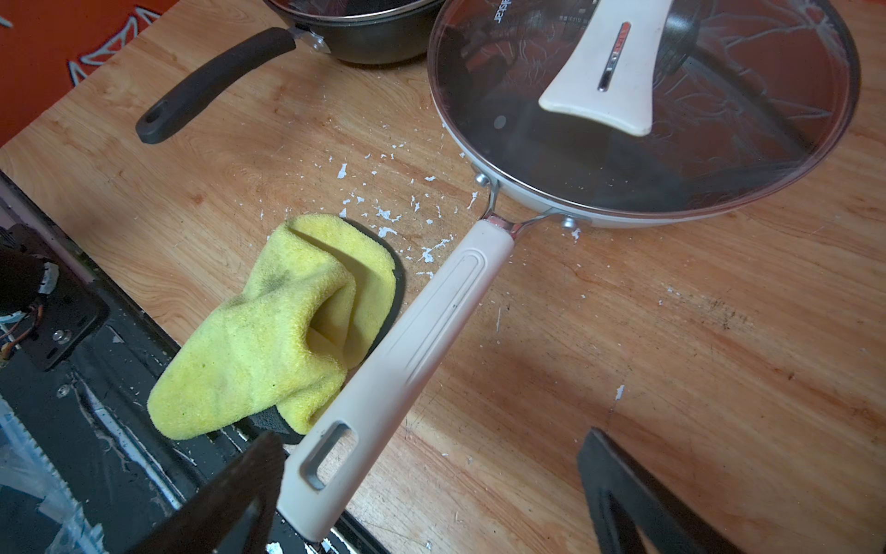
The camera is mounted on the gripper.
> I'm curious how wide the cream pan handle at pixel [370, 406] is. I need it in centimetres. Tell me briefly.
3.0 cm or so.
> Tell me the distance from the viewpoint to the black pan at pixel [367, 31]. I need it in centimetres. Answer in a sentence.
The depth is 32.1 cm.
> What is the true 3D distance from the fluffy yellow cloth at pixel [275, 349] to the cream pan handle at pixel [370, 406] (centimetres)? Tell me briefly.
Best guess: 10.8 cm.
